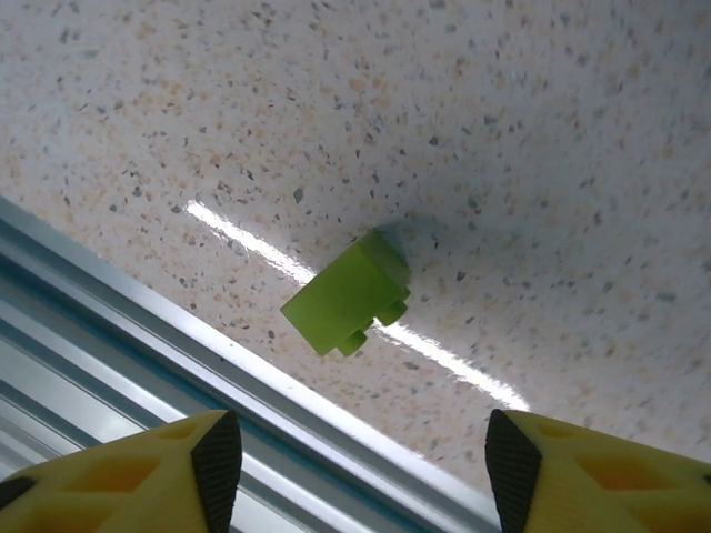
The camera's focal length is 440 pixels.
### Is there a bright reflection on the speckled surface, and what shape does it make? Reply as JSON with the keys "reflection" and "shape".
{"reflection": true, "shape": "streak"}

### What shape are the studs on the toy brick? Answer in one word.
Round

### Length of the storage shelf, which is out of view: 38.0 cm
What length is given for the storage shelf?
38.0 cm

### Depth reading at the surface at x=178, y=309? Roughly is fine.
Approximately 18 cm

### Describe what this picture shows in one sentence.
A green toy brick lies on its side on a pale speckled surface next to a ridged metal rail, with two yellow and black gripper fingers at the bottom of the view.

